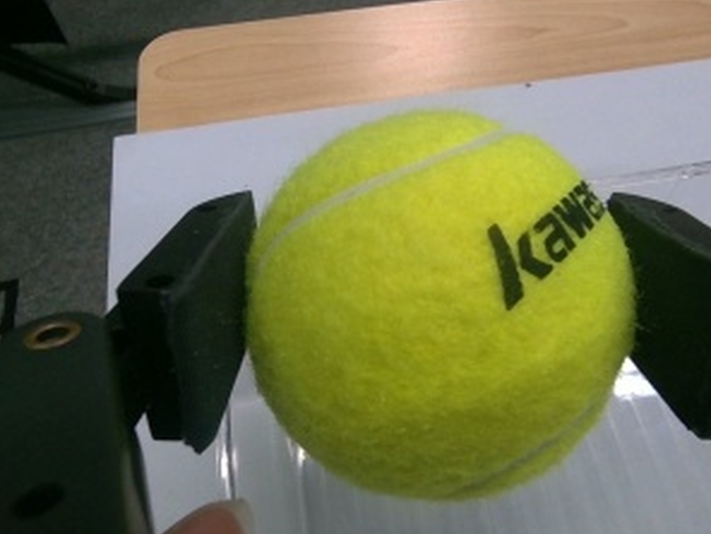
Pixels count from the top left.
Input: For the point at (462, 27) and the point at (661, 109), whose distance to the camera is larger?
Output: The point at (462, 27) is the farther one.
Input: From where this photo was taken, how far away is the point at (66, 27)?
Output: 137.6 centimetres or so.
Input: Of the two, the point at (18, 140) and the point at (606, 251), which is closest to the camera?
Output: That's the point at (606, 251).
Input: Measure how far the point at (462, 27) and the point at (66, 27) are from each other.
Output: Roughly 139.9 centimetres in a straight line.
